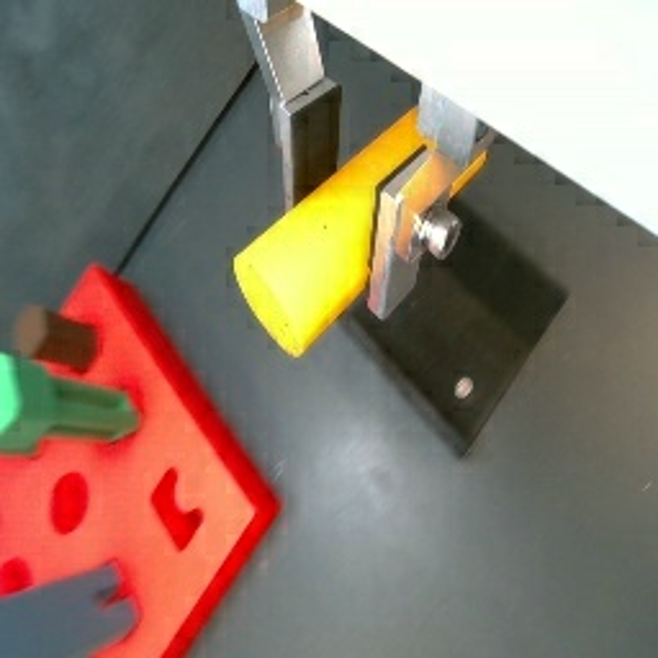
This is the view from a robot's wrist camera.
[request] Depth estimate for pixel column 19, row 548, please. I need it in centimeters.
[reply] 33
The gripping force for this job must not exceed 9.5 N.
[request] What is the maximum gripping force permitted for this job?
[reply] The maximum permitted gripping force is 9.5 N.
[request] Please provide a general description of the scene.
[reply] A metal gripper holds a yellow peg above a dark grey surface. At the lower left is a red board with shaped holes, with green, brown and blue-grey pieces in or over it. A plain white area covers the upper right corner.
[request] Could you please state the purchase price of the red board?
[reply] The photo cannot show that.
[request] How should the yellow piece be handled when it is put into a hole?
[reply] Align it first, then insert gently.
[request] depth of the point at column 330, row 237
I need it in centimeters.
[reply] 14
